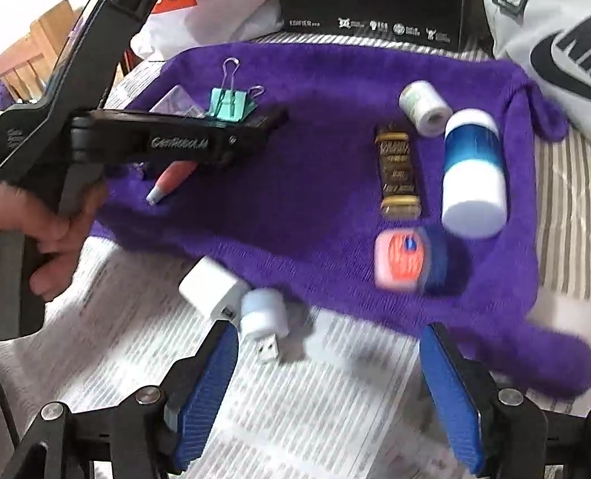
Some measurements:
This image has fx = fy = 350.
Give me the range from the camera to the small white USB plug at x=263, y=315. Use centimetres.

Estimated at 16.3 centimetres.

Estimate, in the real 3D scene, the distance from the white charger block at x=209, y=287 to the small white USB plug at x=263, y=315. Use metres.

My estimate is 0.032 metres.

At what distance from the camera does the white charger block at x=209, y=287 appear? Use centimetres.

About 17.2 centimetres.

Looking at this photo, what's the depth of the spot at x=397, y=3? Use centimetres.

Somewhere near 28.1 centimetres.

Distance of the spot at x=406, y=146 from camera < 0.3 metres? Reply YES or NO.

YES.

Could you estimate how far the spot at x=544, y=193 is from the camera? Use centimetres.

Its depth is about 18.7 centimetres.

